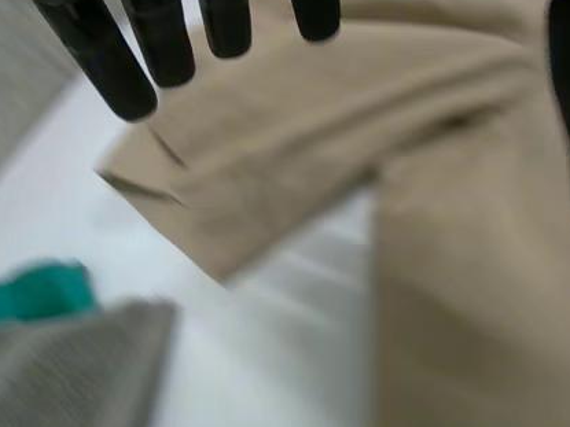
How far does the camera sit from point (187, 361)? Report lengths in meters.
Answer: Somewhere near 0.289 meters.
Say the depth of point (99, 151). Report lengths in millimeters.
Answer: Depth: 528 millimeters.
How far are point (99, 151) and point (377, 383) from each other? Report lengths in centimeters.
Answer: It comes to 39.8 centimeters.
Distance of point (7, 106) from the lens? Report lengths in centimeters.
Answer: 63.5 centimeters, roughly.
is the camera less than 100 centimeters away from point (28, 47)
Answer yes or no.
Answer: Yes.
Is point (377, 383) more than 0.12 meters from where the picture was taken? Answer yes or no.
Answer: Yes.
